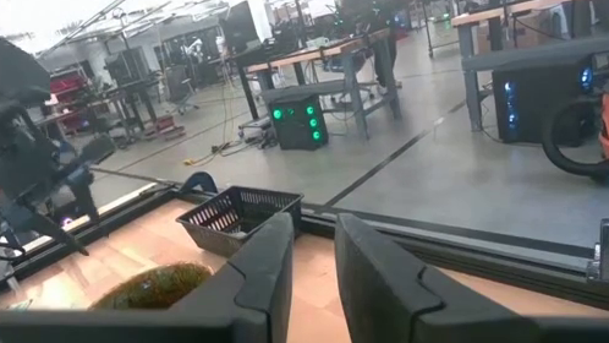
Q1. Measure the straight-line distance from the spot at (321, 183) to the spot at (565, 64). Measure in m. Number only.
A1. 1.72

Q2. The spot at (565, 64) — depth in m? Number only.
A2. 2.45

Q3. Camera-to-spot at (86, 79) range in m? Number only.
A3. 4.46

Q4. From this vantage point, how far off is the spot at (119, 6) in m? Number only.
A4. 4.44

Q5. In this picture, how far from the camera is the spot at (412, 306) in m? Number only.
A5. 0.06

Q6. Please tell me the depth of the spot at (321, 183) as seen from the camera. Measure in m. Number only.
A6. 3.07

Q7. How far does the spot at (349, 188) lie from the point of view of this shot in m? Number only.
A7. 2.85

